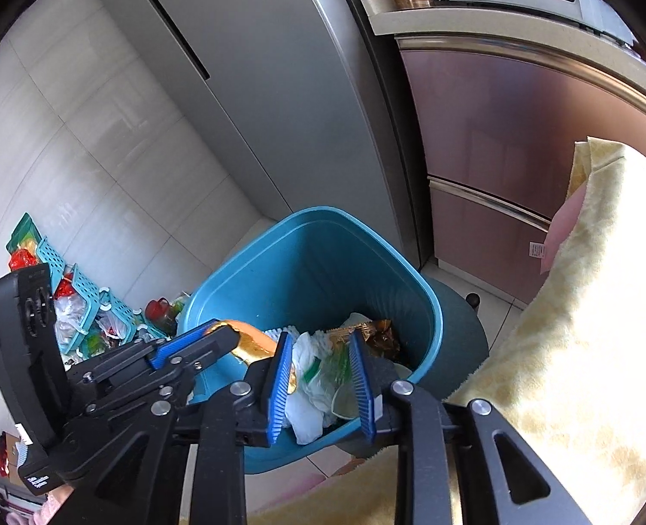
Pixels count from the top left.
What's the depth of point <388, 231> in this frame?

Roughly 686 mm.

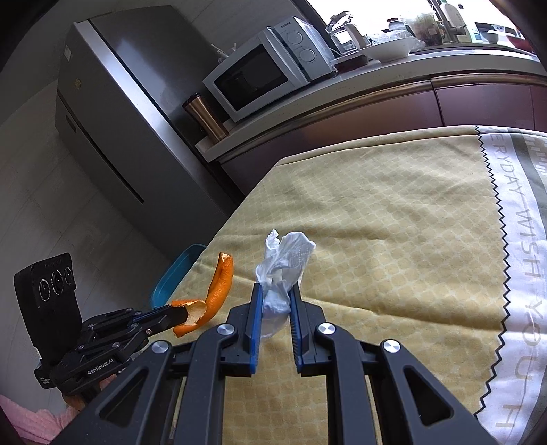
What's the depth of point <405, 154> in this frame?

Roughly 224 mm.

